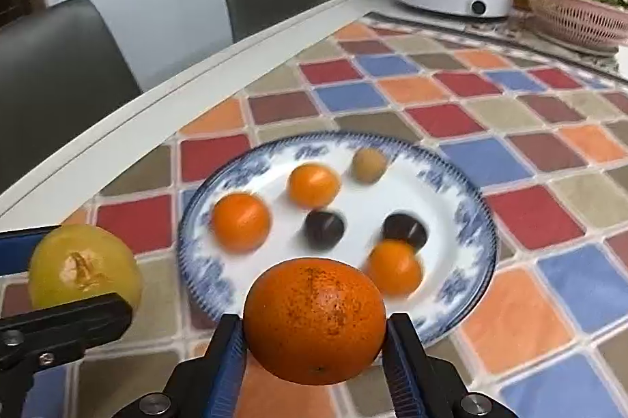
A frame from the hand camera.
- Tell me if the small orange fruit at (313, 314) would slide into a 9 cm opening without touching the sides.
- Yes
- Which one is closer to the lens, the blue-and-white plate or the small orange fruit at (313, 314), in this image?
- The small orange fruit
